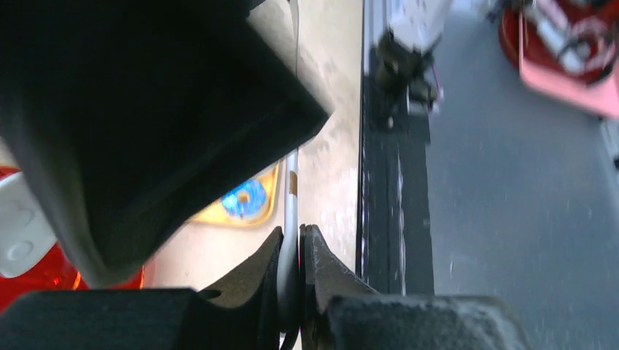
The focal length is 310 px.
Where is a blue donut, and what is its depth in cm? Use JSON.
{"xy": [239, 208], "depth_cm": 43.6}
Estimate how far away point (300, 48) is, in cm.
60.3
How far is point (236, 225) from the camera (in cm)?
45.3
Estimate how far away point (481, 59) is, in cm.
67.3
